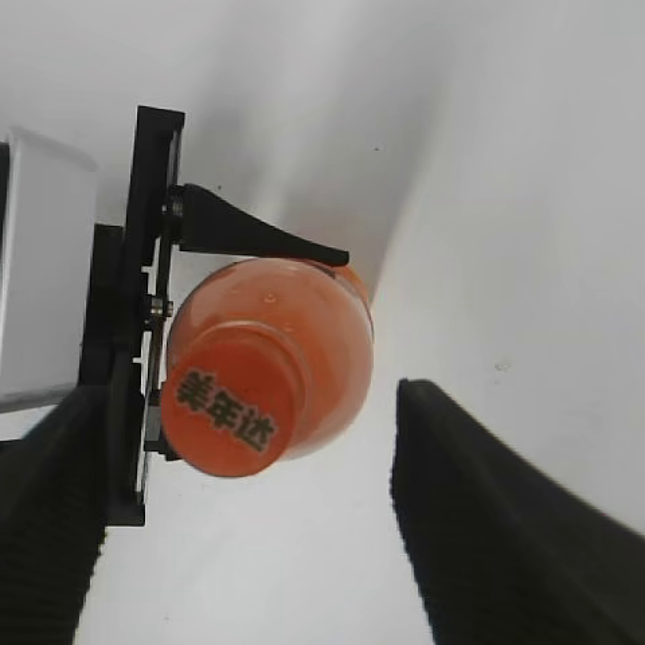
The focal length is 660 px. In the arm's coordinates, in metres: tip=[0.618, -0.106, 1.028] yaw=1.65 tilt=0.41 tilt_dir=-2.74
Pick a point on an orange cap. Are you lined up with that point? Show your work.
Orange cap: pixel (233, 393)
Going straight down, the gripper lands at: (265, 413)
Offset right in the image ~ -0.007 m
Offset up in the image ~ 0.005 m
Image right, in the arm's axes = (cos(yaw), sin(yaw)) = (cos(1.65), sin(1.65)) = (-0.079, 0.997)
Image up, in the arm's axes = (-sin(yaw), cos(yaw)) = (-0.997, -0.079)
Move = offset right * image right + offset up * image up = -0.007 * (-0.079, 0.997) + 0.005 * (-0.997, -0.079) = (-0.004, -0.007) m
New position = tip + move = (0.618, -0.106) + (-0.004, -0.007) = (0.614, -0.113) m
Length of the move = sqrt((-0.004)**2 + (-0.007)**2) = 0.008 m
Lined up (within 0.02 m)? 0.008 < 0.02, so yes
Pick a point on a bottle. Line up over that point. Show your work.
Bottle: pixel (268, 359)
Going straight down, the gripper lands at: (265, 413)
Offset right in the image ~ 0.000 m
Offset up in the image ~ 0.011 m
Image right, in the arm's axes = (cos(yaw), sin(yaw)) = (cos(1.65), sin(1.65)) = (-0.079, 0.997)
Image up, in the arm's axes = (-sin(yaw), cos(yaw)) = (-0.997, -0.079)
Move = offset right * image right + offset up * image up = 0.000 * (-0.079, 0.997) + 0.011 * (-0.997, -0.079) = (-0.011, -0.001) m
New position = tip + move = (0.618, -0.106) + (-0.011, -0.001) = (0.607, -0.107) m
Length of the move = sqrt((-0.011)**2 + (-0.001)**2) = 0.011 m
Lined up before the move (within 0.02 m)? 0.011 < 0.02, so yes
